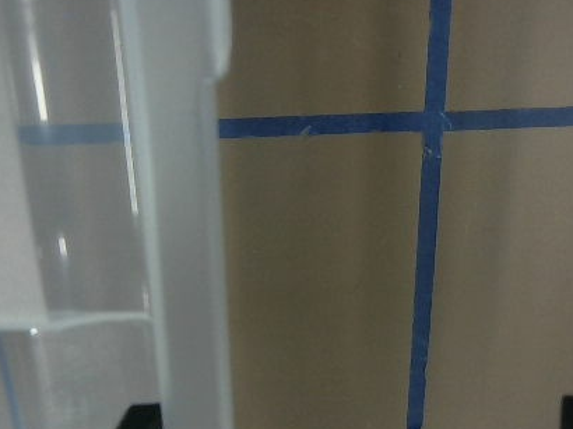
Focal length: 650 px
distance from camera to point x=459, y=368 in centimetres? Tell me briefly. -> Somewhere near 37.8 centimetres.
depth from camera for point x=57, y=64
Use centimetres. Tell me briefly. -> Maybe 29.6 centimetres.
Pick the farther one: point x=269, y=4 or point x=508, y=255. Answer in a sentence. -> It's point x=508, y=255.
distance camera point x=350, y=162
Use centimetres. Answer in a sentence. -> The camera is 32.1 centimetres from point x=350, y=162.
Estimate the camera's range to point x=538, y=273. Use centimetres. Tell me briefly. -> Estimated at 35.2 centimetres.
Is the gap between the camera and point x=242, y=197 smaller than 70 centimetres? Yes or no? -> yes
I want to know how far point x=508, y=255 is from point x=350, y=162. Use centimetres. Answer in a sentence. -> They're about 10.3 centimetres apart.
